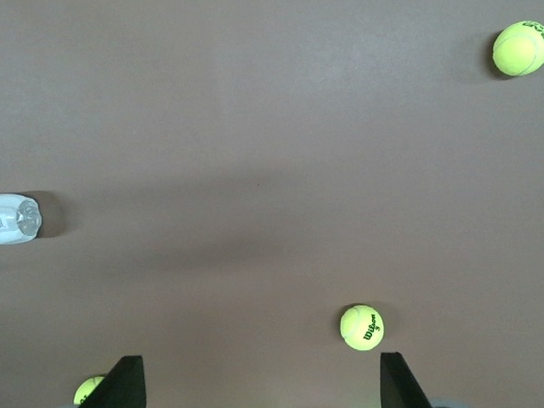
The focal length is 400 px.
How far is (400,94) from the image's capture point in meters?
0.573

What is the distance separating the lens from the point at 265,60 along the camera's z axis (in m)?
0.573

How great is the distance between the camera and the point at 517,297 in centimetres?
63.4

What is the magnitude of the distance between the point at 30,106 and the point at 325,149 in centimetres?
44.1

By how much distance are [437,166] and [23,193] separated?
64.1 centimetres

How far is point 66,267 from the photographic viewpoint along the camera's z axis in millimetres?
666

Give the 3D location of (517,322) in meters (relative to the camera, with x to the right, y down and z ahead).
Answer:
(0.411, 0.199, 0.644)

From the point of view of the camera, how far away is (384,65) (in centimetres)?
56.5

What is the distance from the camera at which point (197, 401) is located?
0.713 meters

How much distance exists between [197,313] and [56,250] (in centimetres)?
24.9

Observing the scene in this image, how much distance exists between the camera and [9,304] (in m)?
0.687

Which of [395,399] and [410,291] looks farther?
[410,291]

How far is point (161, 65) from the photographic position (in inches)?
22.94

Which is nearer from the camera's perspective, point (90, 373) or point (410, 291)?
point (410, 291)

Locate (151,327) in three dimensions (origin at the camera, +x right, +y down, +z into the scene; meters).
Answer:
(-0.204, 0.211, 0.683)

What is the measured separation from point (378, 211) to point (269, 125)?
0.212m

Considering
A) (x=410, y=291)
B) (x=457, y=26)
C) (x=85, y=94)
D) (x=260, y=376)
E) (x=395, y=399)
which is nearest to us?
(x=395, y=399)

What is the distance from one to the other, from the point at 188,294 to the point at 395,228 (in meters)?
0.353

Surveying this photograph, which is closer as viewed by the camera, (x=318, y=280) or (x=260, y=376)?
(x=318, y=280)

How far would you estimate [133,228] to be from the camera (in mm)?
643

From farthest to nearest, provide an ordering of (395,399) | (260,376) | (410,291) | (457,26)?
(260,376)
(410,291)
(457,26)
(395,399)

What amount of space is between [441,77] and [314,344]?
18.37 inches

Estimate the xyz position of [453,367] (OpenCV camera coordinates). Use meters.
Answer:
(0.314, 0.283, 0.670)
